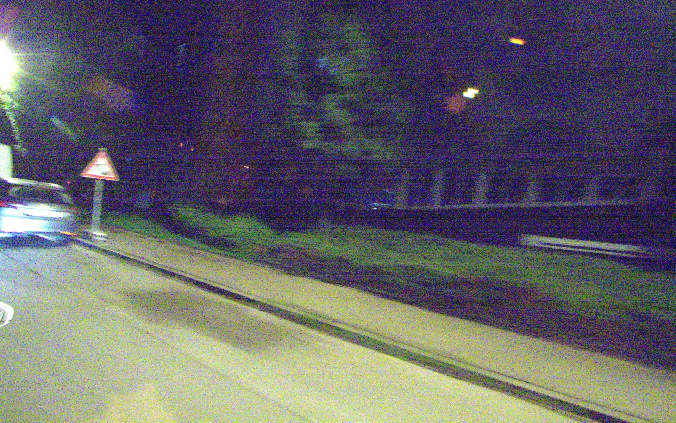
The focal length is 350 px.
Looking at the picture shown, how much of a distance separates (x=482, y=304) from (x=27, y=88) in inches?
931

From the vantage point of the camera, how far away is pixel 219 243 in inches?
428

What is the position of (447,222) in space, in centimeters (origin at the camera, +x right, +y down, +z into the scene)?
(628, 8, 2018)

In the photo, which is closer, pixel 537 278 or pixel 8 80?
pixel 537 278

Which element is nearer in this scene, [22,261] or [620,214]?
[22,261]

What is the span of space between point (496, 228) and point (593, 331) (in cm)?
1338

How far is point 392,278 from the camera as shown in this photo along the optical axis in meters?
8.24

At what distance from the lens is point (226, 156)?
51.1ft

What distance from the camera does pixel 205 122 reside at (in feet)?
54.7

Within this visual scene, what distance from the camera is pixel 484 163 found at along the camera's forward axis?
1917 cm

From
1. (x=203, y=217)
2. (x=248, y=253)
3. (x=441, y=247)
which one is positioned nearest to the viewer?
(x=441, y=247)

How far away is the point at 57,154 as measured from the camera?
16605mm

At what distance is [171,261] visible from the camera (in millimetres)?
8217

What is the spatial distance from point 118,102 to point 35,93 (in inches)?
239

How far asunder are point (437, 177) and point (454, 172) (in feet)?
4.43

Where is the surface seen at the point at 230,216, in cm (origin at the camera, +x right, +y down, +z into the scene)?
(-382, -14, 1212)

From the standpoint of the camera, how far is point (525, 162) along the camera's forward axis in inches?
708

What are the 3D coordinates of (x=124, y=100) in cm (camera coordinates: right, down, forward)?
(-994, -532, 1604)

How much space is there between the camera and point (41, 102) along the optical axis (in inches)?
605

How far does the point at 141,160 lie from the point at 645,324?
64.4 ft

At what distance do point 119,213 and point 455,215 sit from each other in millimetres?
17865

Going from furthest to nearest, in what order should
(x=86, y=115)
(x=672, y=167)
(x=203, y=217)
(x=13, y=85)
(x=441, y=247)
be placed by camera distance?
(x=13, y=85) > (x=672, y=167) > (x=86, y=115) > (x=203, y=217) > (x=441, y=247)

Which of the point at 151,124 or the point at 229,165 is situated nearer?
the point at 229,165
